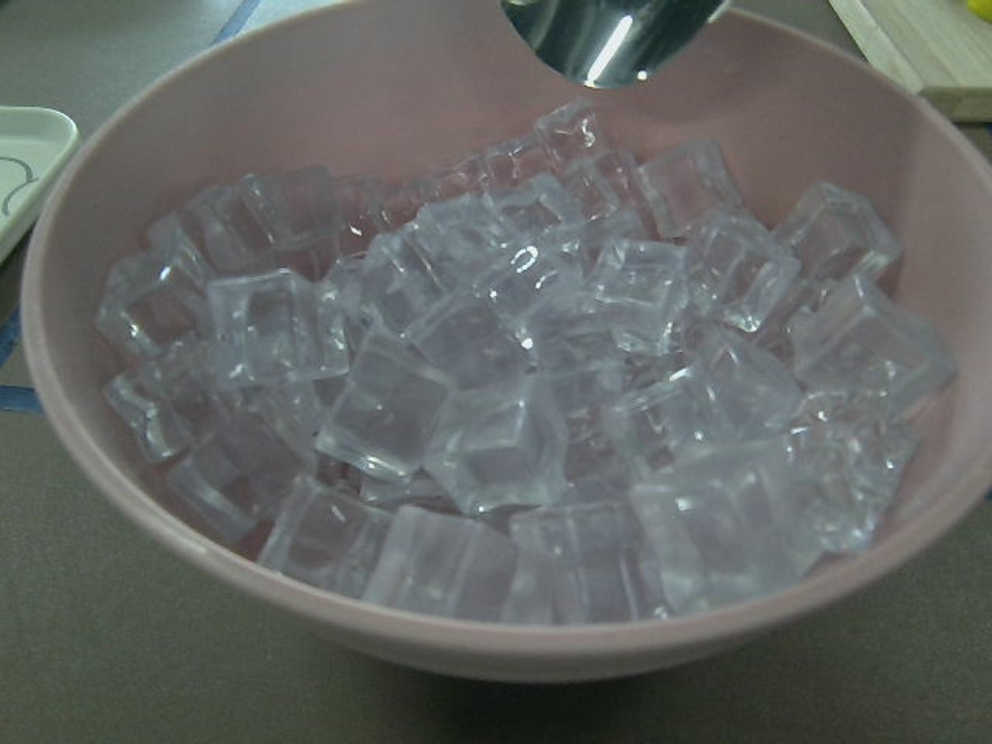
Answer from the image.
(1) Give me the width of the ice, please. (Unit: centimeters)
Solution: 3.2 cm
